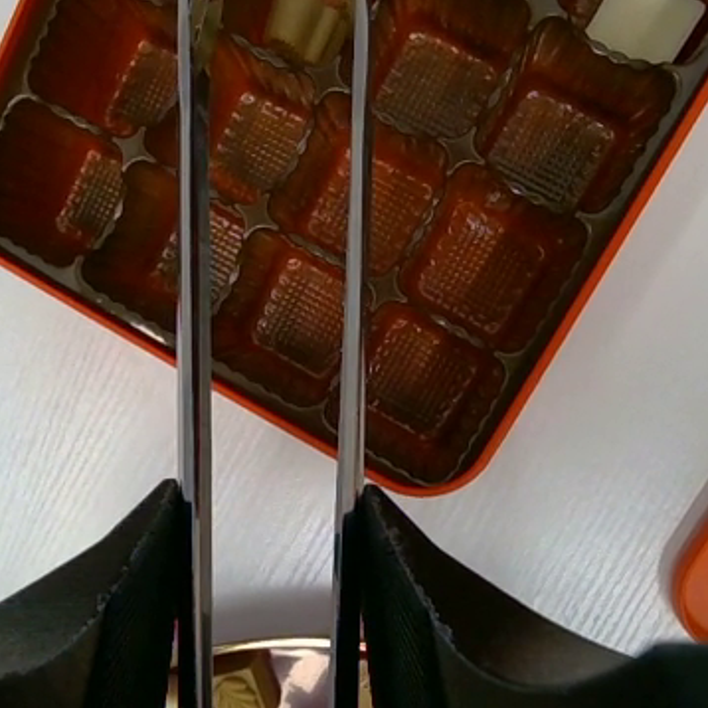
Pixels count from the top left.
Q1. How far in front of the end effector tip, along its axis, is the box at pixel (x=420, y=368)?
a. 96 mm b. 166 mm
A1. a

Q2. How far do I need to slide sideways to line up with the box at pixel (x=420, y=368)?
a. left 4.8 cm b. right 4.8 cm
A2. b

